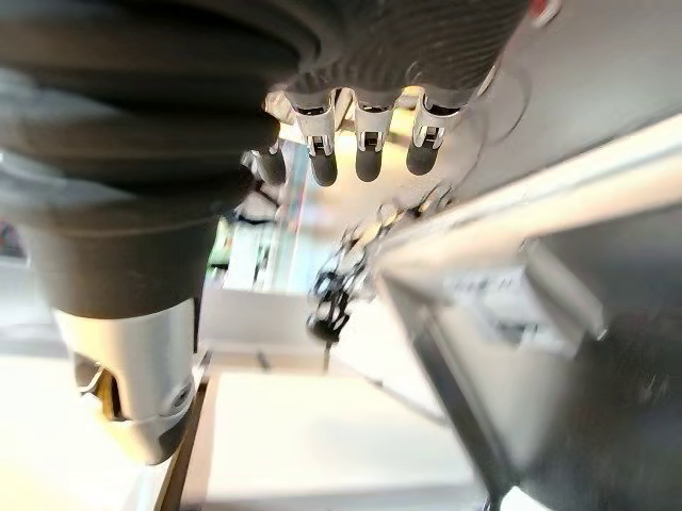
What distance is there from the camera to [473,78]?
3.30 inches

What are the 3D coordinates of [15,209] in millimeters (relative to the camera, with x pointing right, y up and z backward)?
(-49, 10, -53)

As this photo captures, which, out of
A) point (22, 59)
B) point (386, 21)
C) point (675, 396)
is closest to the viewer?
point (22, 59)

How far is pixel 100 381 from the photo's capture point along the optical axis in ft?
0.274

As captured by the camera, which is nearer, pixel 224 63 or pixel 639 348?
pixel 224 63

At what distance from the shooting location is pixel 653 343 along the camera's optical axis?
0.272 m

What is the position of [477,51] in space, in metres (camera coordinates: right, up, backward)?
(0.034, 0.049, -0.074)

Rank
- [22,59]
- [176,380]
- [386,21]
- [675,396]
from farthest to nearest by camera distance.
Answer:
[675,396]
[176,380]
[386,21]
[22,59]

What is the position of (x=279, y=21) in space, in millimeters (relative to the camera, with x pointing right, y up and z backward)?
(-7, 36, -49)

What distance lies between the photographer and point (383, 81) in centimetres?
7.8

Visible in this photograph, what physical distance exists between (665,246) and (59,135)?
378 mm

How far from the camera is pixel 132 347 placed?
3.09 inches

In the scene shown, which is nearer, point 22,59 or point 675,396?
point 22,59

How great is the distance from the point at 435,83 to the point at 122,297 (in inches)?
3.45

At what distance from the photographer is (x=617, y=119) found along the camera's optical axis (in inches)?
15.44

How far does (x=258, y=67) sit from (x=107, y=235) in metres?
0.039

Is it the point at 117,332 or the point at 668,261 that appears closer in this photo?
the point at 117,332

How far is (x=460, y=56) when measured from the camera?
7.5 centimetres

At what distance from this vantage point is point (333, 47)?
6.3 centimetres

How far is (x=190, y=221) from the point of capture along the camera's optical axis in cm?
6.5

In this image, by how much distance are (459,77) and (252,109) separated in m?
0.054

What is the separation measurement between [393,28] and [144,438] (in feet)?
0.382

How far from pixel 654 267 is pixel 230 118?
357mm
